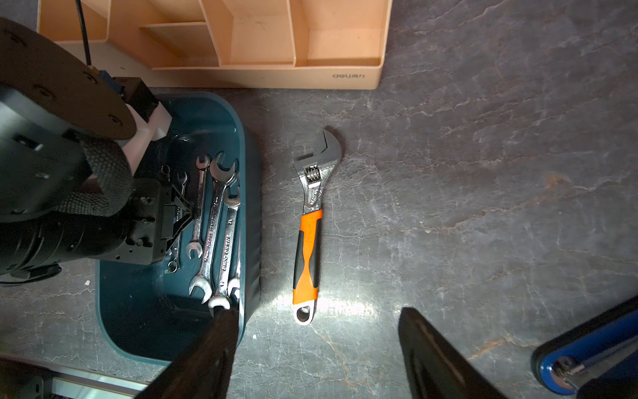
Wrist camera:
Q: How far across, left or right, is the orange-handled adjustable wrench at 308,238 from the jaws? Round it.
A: From here, 1cm to the left.
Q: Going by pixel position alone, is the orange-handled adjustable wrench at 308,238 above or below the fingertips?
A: In the image, the orange-handled adjustable wrench at 308,238 is above the fingertips.
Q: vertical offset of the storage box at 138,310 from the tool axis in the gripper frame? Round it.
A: Move the gripper 14cm down.
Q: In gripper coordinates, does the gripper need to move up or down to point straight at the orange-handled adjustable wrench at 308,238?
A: You'd move down.
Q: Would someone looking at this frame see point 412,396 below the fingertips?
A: Yes.
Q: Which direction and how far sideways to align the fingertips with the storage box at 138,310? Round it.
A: Just about 21cm to the left.
